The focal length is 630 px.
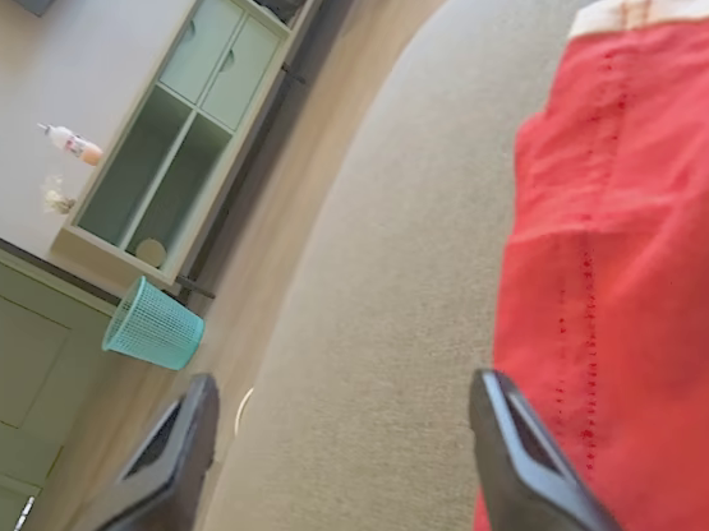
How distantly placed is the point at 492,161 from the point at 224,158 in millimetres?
1968

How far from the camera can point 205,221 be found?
209.2 centimetres

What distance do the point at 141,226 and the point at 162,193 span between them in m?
0.13

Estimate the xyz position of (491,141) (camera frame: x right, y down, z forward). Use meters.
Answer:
(0.060, -0.054, 0.287)

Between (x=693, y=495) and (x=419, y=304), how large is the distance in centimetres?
17.7

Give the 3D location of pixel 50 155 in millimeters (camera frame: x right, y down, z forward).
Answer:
(-1077, -390, 2239)

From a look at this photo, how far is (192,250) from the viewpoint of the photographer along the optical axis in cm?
207.7

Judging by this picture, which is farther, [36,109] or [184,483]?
[36,109]

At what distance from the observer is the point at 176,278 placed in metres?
2.06

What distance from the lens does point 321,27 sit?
277.4 centimetres

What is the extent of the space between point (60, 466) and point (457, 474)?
3.03 meters

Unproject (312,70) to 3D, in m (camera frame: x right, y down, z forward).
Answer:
(-0.165, -0.745, 2.518)

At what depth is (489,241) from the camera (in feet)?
0.81

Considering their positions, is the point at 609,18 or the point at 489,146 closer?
the point at 609,18

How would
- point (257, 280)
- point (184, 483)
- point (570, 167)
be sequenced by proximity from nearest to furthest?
point (184, 483) < point (570, 167) < point (257, 280)

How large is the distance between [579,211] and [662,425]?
0.155 feet

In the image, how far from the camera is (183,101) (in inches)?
82.93

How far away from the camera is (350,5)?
2.52 m

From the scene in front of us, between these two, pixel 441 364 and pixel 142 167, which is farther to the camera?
pixel 142 167

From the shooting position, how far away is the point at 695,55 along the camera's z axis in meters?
0.13

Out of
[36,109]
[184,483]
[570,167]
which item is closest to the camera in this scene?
[184,483]

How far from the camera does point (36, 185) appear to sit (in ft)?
7.25
